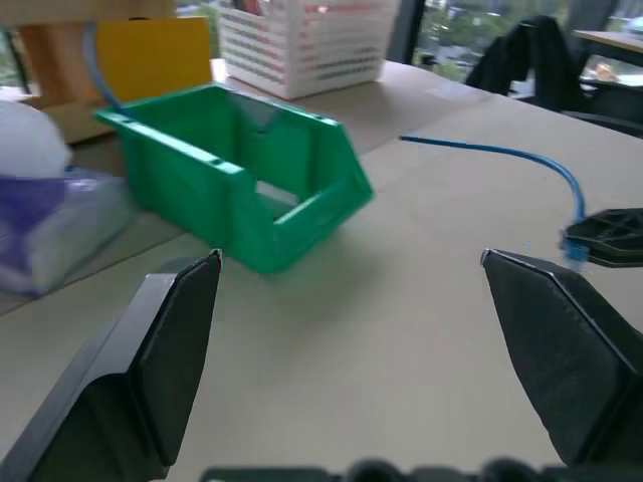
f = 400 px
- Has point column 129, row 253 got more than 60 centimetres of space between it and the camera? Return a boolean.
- False
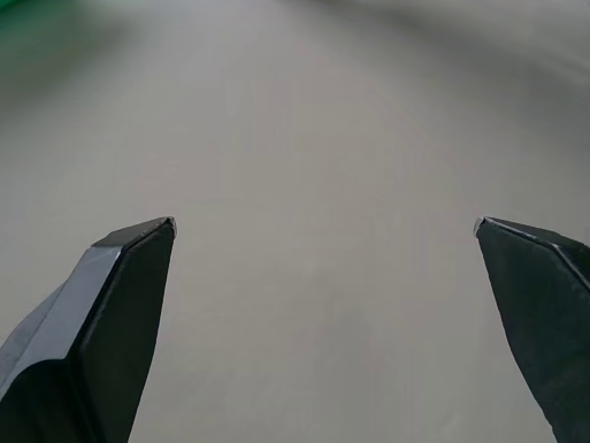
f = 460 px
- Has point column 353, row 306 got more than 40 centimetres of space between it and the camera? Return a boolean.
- False
